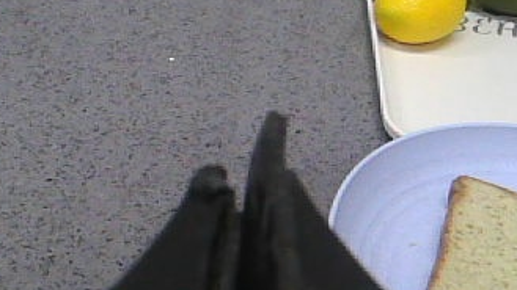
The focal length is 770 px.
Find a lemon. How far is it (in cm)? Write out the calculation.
Pixel: (421, 0)
Edges: (374, 4), (465, 4)
Size in pixels = 465 - 374 = 91 px
Actual size: about 6.6 cm
Depth = focal length * actual size / size in pixels = 770 * 6.6 / 91 = 55.8 cm
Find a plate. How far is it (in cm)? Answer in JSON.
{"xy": [387, 212], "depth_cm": 38.8}
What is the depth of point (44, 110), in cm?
45.8
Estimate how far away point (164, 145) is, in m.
0.438
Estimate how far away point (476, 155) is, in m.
0.426
